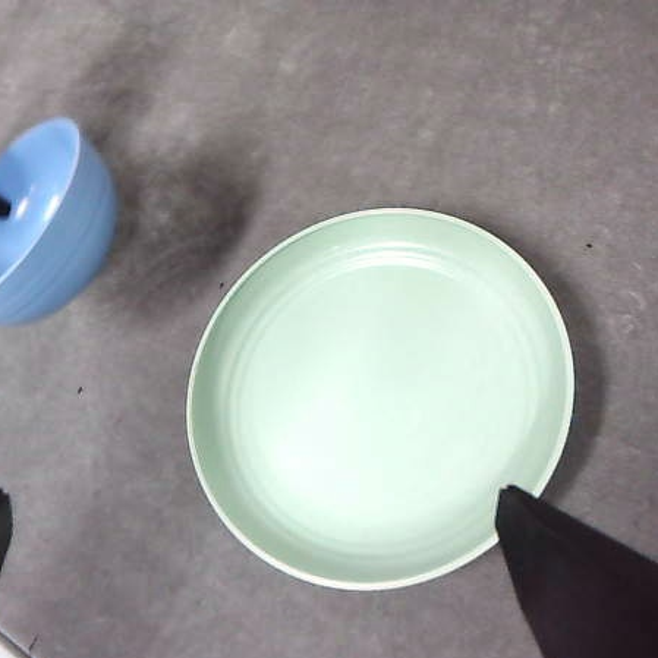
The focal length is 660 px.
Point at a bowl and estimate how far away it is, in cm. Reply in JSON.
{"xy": [28, 255], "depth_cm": 32.6}
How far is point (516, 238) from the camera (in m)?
0.35
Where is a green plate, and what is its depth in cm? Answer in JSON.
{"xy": [383, 372], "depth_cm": 35.4}
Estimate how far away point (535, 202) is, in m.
0.35
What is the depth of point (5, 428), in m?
0.47
